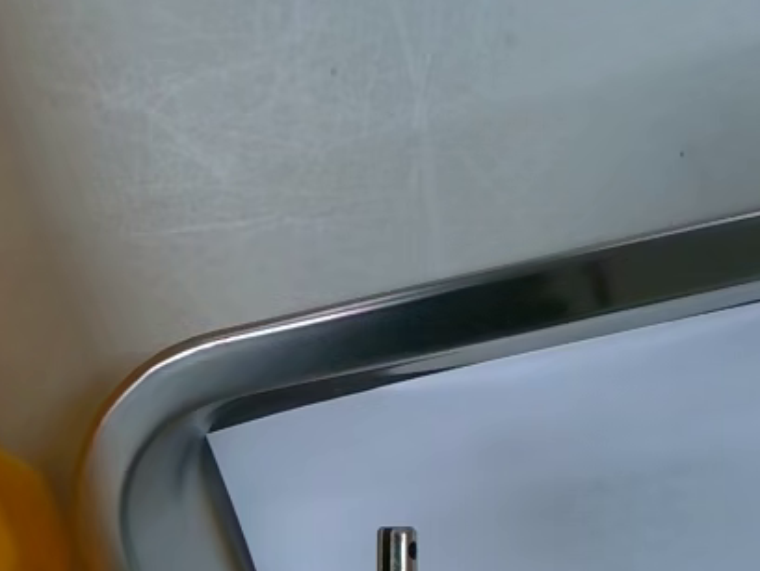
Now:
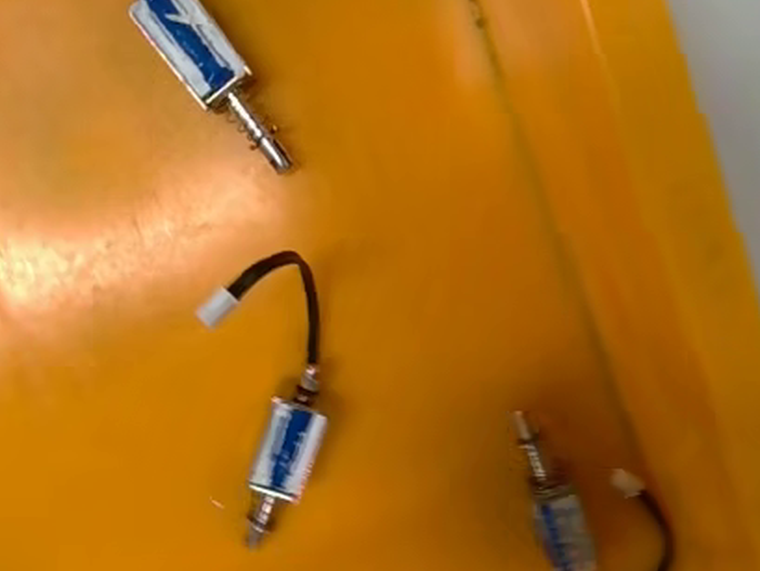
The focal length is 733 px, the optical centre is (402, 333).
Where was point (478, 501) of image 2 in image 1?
out of view
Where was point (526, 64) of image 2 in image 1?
out of view
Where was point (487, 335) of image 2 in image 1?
out of view
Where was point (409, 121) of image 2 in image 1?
out of view
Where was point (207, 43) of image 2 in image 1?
out of view
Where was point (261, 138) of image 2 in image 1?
out of view
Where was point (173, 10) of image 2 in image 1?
out of view
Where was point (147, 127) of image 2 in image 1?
out of view
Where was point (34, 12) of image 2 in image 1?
out of view
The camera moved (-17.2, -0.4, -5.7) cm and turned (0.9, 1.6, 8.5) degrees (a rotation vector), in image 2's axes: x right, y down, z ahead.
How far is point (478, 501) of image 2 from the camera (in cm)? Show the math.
Same point in image 1: out of view, so can't triangulate
Depth by eye ≈ 22.0 cm
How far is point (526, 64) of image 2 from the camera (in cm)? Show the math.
Same point in image 1: out of view, so can't triangulate
Depth by eye ≈ 18.2 cm
